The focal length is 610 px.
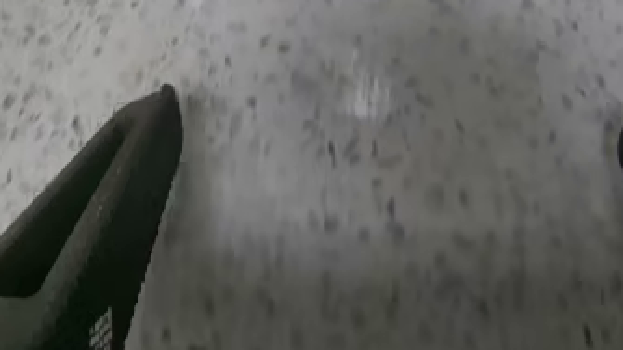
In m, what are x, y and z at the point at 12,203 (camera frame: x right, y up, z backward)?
(-0.063, -0.006, -0.132)

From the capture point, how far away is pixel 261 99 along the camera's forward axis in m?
0.137

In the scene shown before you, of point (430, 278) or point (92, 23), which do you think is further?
point (92, 23)

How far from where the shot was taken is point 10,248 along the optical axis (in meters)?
0.086

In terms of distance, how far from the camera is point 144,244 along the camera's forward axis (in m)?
0.109

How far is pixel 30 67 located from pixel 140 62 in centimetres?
2.5

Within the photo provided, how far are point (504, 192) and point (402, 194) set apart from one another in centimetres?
2.2

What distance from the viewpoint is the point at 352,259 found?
12.5 centimetres

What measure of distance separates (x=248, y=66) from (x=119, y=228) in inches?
2.23

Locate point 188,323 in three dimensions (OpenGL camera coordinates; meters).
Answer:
(-0.024, -0.029, -0.122)

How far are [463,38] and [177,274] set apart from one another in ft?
0.273

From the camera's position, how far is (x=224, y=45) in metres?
0.142

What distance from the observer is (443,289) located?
0.400 ft

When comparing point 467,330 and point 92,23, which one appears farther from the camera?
point 92,23

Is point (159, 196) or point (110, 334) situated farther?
point (159, 196)

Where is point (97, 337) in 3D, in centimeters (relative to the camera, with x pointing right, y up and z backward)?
(-3.0, -2.3, -8.8)

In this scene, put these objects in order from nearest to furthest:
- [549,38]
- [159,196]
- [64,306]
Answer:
1. [64,306]
2. [159,196]
3. [549,38]

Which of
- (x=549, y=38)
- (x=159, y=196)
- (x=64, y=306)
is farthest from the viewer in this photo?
(x=549, y=38)

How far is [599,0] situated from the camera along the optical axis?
14.1 cm

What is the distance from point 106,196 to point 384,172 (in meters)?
0.059

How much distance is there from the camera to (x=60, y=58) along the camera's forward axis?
0.142m

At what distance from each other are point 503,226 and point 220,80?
0.070 m

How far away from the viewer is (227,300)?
0.123m
